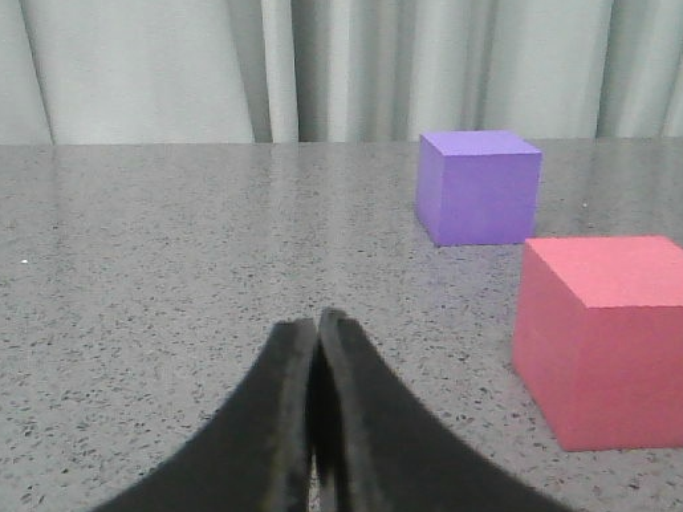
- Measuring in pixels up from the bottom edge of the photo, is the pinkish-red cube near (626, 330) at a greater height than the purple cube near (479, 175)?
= no
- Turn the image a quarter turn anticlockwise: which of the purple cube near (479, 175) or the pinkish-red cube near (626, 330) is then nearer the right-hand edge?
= the pinkish-red cube
